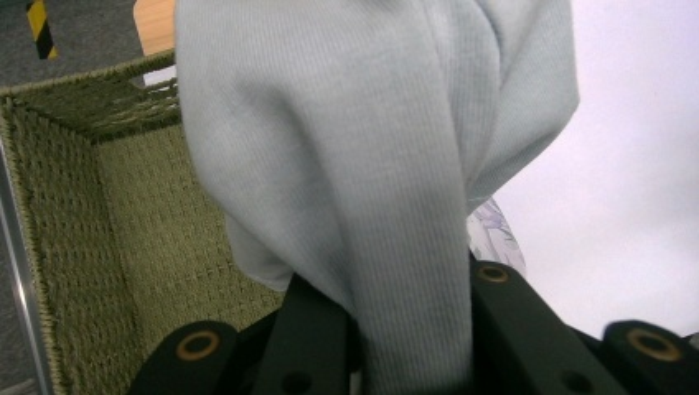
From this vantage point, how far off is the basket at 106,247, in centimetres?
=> Roughly 36.7 centimetres.
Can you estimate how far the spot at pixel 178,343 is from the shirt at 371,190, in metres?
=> 0.044 metres or so.
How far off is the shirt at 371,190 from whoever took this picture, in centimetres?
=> It's roughly 6.1 centimetres from the lens.
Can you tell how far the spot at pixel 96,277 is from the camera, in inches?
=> 13.3 inches, roughly.
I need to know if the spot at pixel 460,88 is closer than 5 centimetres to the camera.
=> no
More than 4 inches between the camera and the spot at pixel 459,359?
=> no
